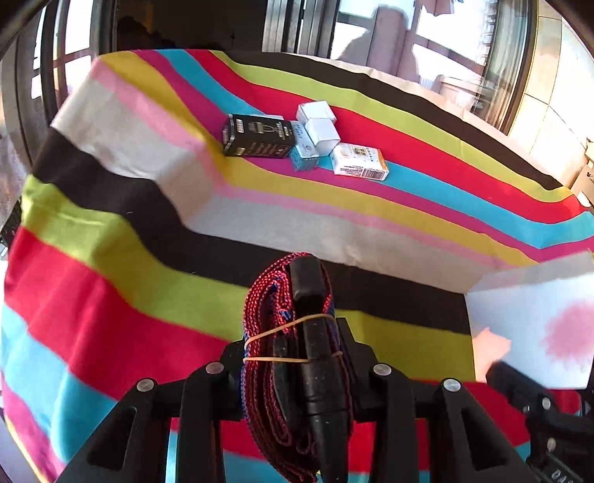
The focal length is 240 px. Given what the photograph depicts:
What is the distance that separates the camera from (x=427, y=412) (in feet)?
0.20

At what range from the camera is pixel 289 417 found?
58 mm

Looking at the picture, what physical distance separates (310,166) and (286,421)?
278mm

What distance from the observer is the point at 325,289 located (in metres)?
0.09

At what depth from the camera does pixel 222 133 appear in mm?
267

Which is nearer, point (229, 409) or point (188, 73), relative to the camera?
point (229, 409)

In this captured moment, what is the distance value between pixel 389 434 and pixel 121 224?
0.19 m

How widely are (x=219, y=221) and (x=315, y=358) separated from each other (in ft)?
0.57

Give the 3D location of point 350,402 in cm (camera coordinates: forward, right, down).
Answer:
(6.2, 1.7, 5.0)

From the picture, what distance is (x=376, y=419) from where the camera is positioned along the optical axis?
6.1cm

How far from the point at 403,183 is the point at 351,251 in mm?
164

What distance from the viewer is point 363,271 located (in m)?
0.20

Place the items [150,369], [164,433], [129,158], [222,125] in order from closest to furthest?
[164,433] → [150,369] → [129,158] → [222,125]

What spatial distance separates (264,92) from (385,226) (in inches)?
11.26

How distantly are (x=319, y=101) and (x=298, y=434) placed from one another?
40.2 centimetres

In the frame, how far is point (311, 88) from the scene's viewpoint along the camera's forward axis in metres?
0.34

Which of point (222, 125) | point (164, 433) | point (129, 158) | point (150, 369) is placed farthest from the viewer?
point (222, 125)

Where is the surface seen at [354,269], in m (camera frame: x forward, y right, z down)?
(0.197, 0.048, 0.023)

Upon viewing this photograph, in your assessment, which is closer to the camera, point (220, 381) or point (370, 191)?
point (220, 381)

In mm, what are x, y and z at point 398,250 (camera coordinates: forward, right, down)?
(220, 98, 8)

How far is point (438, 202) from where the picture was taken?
30.0 cm

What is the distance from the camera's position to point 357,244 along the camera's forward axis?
21.9 cm
